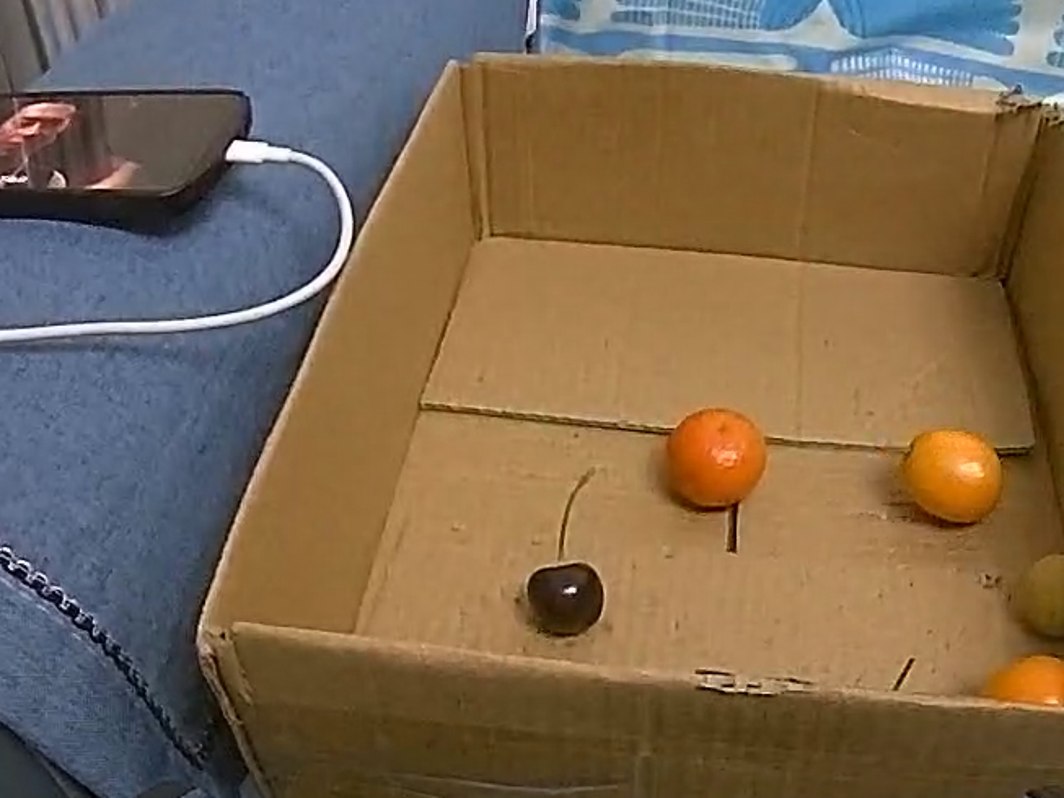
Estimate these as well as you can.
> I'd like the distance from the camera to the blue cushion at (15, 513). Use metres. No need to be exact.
About 0.31 metres.
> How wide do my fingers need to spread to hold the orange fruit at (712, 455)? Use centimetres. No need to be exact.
About 4 centimetres.
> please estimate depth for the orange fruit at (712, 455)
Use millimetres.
About 457 millimetres.
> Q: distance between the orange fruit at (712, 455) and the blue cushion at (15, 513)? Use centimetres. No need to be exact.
About 25 centimetres.
